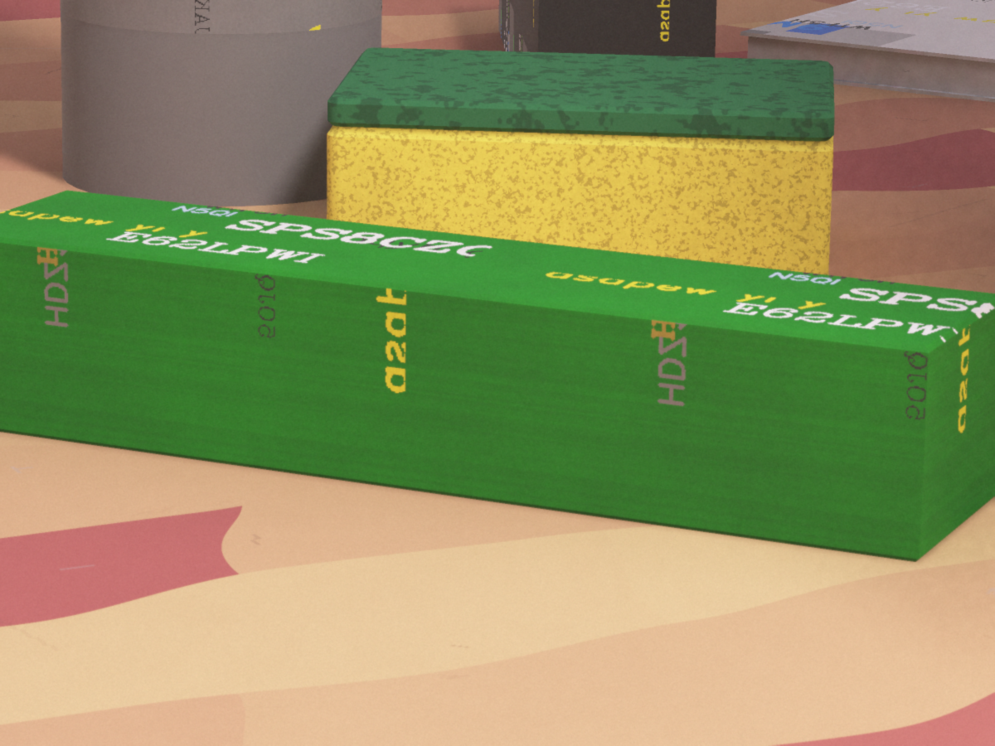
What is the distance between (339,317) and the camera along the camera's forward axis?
63.2 cm

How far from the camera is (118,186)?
34.12 inches

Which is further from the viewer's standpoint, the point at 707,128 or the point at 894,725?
the point at 707,128

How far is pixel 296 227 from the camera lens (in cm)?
66.9

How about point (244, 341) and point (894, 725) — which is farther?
point (244, 341)

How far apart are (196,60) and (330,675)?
1.103ft

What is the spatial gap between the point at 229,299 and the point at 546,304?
0.059 metres

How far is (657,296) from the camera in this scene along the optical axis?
62.1 cm

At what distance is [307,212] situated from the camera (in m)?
0.856

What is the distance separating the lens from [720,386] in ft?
1.986

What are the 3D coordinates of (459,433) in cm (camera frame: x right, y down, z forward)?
(-0.6, 1.0, 62.7)

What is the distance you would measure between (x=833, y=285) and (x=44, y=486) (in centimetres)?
13.8

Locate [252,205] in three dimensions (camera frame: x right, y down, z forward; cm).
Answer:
(-5.6, -3.8, 86.2)

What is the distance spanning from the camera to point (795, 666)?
0.547 m

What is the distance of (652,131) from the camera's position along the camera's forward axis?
78.1 centimetres

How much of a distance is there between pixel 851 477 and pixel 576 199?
198mm

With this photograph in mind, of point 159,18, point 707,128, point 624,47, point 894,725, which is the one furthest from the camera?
point 624,47

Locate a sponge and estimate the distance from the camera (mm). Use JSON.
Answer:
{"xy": [591, 152], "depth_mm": 783}
